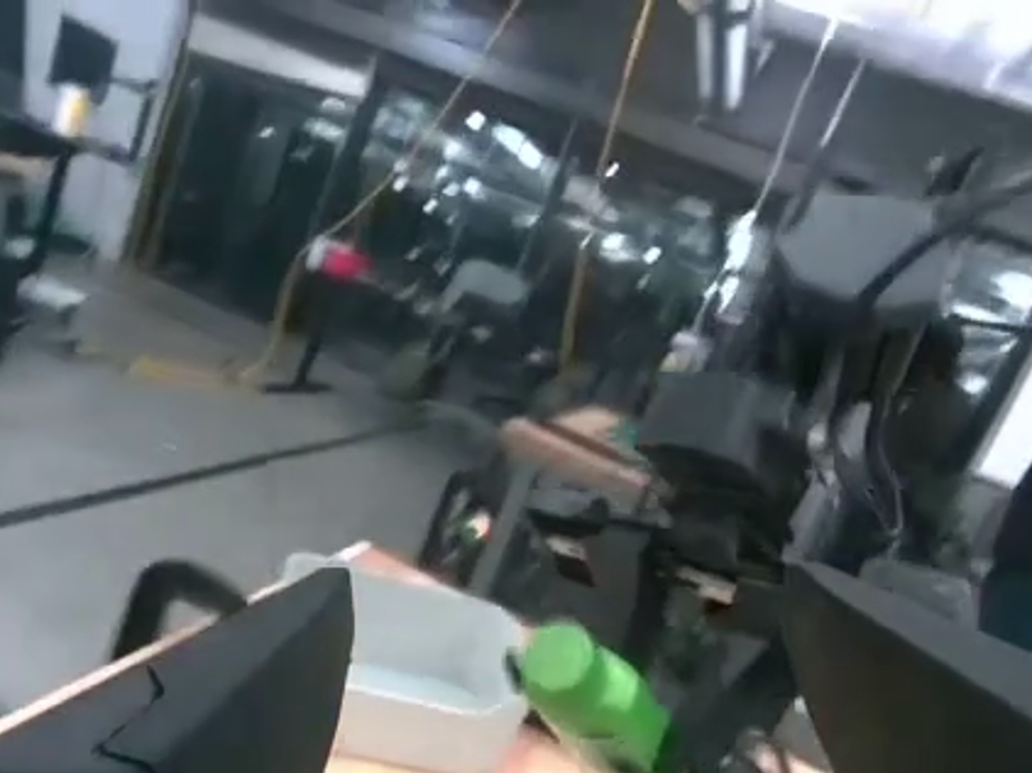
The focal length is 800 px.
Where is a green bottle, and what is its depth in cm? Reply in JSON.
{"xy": [585, 688], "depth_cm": 22.8}
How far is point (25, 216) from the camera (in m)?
4.055
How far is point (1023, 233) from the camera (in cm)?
415.4
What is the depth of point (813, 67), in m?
4.242
